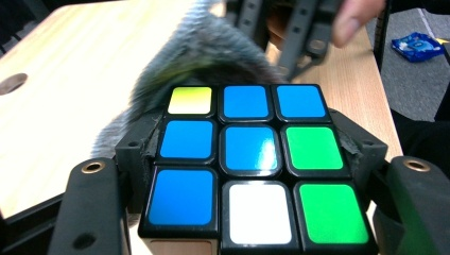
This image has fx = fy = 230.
Operator: 0.04 metres of clearance, enough for the cube near <249, 159>?
Robot: Yes.
Operator: 0.3 metres of clearance, enough for the blue packet near <419, 45>?
Robot: Yes.
Operator: The cube near <249, 159> vs the blue packet near <419, 45>, which is nearer the lens? Use a full sentence.
Robot: In the comparison between the cube near <249, 159> and the blue packet near <419, 45>, the closer to the camera is the cube.
Operator: If you stretched a string from the cube near <249, 159> straight to the blue packet near <419, 45>, how long would it be in m? Use a full sentence.
Robot: The estimated distance from the blue packet near <419, 45> to the cube near <249, 159> is 1.490 metres.
